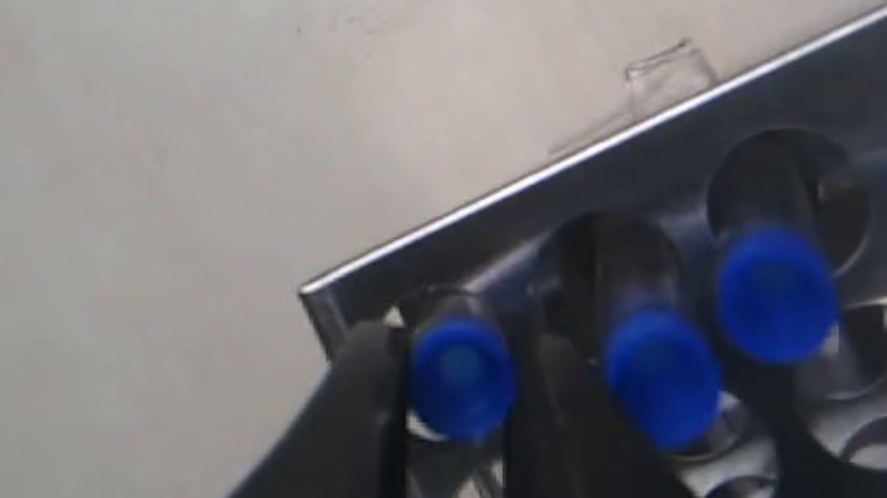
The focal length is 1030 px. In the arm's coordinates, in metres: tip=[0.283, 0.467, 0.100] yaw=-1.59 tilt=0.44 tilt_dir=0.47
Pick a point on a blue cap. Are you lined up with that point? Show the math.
Blue cap: pixel (774, 280)
Spot straight below the gripper: (461, 396)
Gap right in the picture ≈ 0.034 m
Gap up in the picture ≈ 0.016 m
Picture right, in the arm's axes = (cos(yaw), sin(yaw)) = (cos(-1.59), sin(-1.59)) = (-0.019, -1.000)
Picture up, in the arm's axes = (-sin(yaw), cos(yaw)) = (1.000, -0.019)
Move = gap right * picture right + gap up * picture up = 0.034 * (-0.019, -1.000) + 0.016 * (1.000, -0.019) = (0.015, -0.034) m
Goal = tip + move = (0.283, 0.467) + (0.015, -0.034) = (0.298, 0.433) m
Distance to move = sqrt(0.015^2 + (-0.034)^2) = 0.037 m
Lined up (within 0.02 m)? 0.037 >= 0.02, so no
